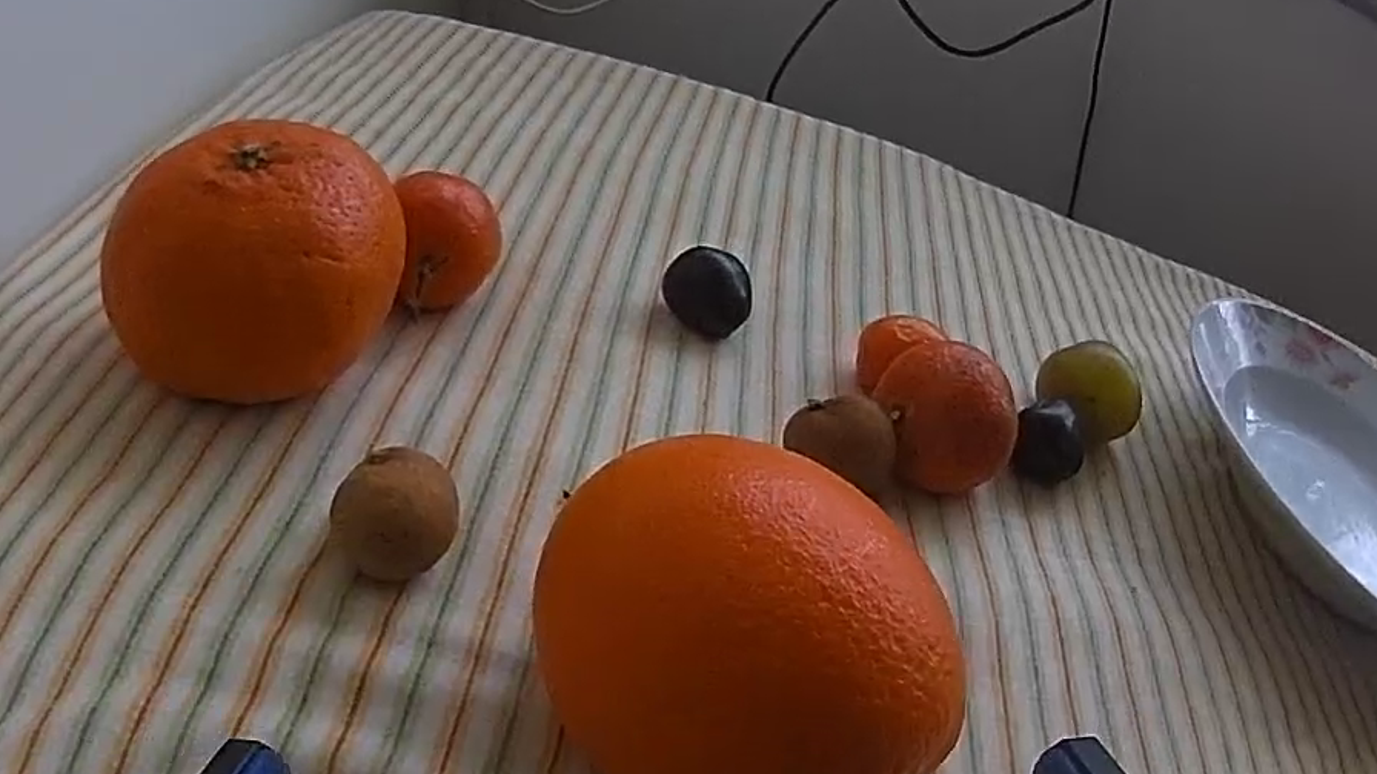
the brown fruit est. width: 1.1 inches.
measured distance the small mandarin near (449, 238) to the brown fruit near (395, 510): 3.7 inches.
